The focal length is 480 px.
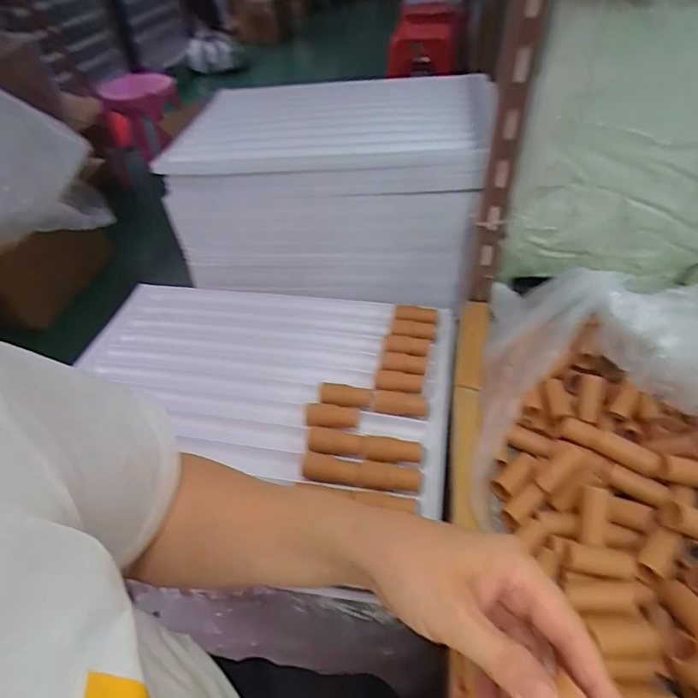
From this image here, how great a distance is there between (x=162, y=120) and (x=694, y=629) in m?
1.737

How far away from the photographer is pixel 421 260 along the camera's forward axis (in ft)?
2.248

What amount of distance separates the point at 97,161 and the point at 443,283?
1.810 metres

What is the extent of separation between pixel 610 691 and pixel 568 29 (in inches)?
18.44

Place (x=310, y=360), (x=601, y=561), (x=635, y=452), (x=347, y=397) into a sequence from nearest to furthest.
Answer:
(x=601, y=561)
(x=635, y=452)
(x=347, y=397)
(x=310, y=360)

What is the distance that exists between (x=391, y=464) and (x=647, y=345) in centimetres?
24.9

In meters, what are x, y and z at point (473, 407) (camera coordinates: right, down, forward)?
(0.127, 0.060, 0.494)

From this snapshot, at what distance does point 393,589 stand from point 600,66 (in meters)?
0.478

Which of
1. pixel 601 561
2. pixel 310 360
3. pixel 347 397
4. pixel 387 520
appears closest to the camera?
pixel 387 520

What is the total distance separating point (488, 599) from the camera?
24.1 cm

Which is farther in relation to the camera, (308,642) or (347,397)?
(308,642)

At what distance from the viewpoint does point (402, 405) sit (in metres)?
0.523

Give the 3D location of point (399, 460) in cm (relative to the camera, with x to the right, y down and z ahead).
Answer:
(5.0, 11.0, 47.8)

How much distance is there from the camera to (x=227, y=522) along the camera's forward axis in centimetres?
31.7

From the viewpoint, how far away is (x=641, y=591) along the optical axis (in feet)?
1.193

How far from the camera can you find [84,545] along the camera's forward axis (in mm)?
193

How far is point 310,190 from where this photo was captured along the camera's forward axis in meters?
0.625

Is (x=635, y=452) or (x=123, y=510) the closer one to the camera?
(x=123, y=510)

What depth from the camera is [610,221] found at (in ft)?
1.827

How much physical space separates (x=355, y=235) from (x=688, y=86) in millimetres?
386

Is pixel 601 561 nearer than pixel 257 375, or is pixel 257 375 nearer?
pixel 601 561

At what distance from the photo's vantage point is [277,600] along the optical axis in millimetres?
591

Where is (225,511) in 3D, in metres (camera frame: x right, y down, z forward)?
(-0.082, 0.108, 0.320)
